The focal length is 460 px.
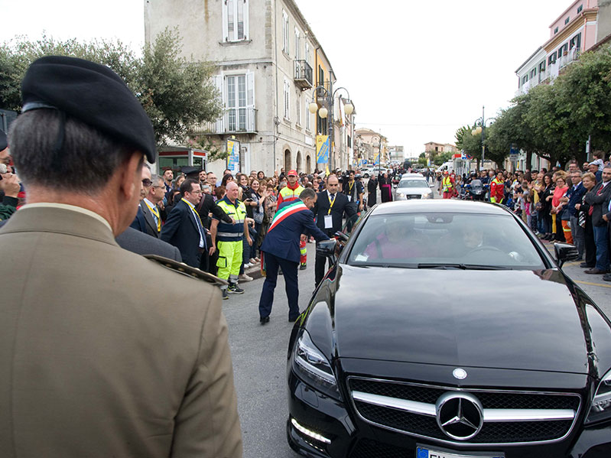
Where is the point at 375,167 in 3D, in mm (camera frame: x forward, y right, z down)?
(78300, 11842, -10303)

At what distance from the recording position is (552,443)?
236 cm

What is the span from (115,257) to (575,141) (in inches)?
913

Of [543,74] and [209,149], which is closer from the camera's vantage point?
[209,149]

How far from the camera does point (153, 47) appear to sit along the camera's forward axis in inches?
727

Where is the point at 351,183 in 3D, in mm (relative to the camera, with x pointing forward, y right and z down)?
(15562, 1535, -1536)

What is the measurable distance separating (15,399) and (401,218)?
4.12 m

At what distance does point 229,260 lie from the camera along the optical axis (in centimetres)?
789

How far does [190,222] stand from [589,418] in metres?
4.92

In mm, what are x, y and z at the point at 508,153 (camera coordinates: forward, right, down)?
(36084, 15745, -5860)

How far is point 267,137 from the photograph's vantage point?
79.5 ft

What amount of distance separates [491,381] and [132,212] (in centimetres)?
210

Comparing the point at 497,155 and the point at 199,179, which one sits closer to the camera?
the point at 199,179

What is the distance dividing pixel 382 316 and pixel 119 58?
637 inches

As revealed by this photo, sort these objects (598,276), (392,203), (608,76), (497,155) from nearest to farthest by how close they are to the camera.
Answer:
(392,203), (598,276), (608,76), (497,155)

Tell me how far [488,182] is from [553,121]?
617 cm

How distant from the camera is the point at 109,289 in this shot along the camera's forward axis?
2.85 ft

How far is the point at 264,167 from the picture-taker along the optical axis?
24.6 metres

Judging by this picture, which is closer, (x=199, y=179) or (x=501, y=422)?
(x=501, y=422)

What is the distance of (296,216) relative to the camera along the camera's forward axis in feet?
19.8

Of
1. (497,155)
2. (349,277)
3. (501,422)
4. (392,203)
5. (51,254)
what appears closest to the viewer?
(51,254)

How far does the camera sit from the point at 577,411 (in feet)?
7.93

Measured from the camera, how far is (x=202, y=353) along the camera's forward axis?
907 mm
